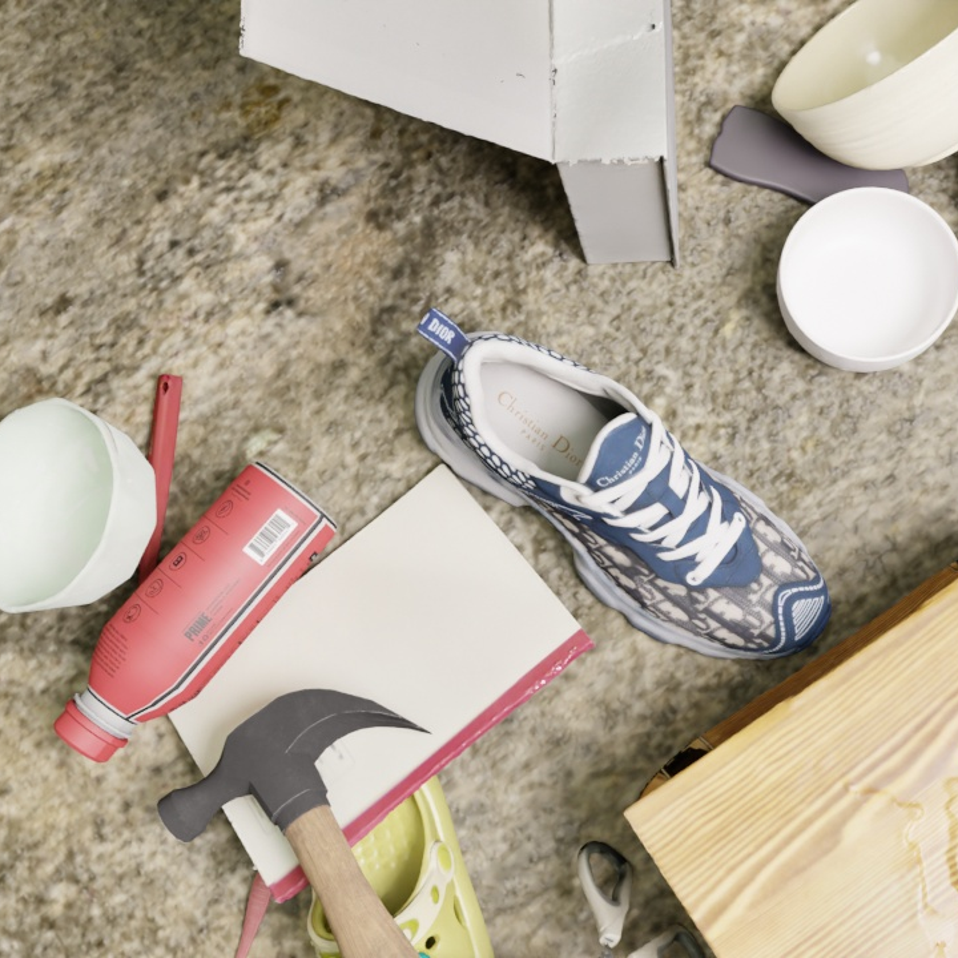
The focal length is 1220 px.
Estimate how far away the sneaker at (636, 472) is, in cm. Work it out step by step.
Edge pixels: (418, 328), (804, 648)
True size across the line of sight ≈ 26.7 cm
Size in the image = √((804 − 418)² + (648 − 328)²) = 501 px
Depth = focal length × true size ÷ size in the image = 1220 × 26.7 ÷ 501 = 65.0 cm
